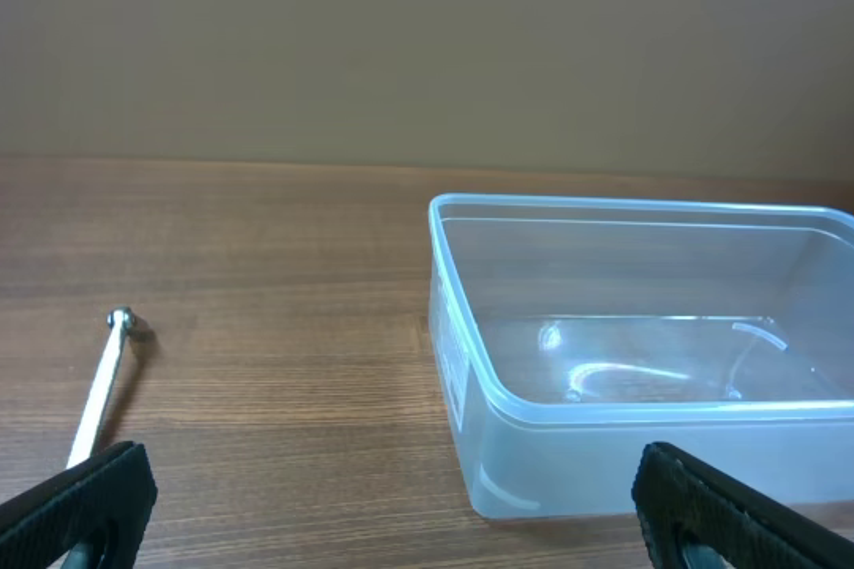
### Along the approach axis, how far is the container at column 683, row 323 ahead of the jaws? I need it in m.
0.280 meters.

### Whether the container at column 683, row 323 is to the gripper's right. True or false?
True.

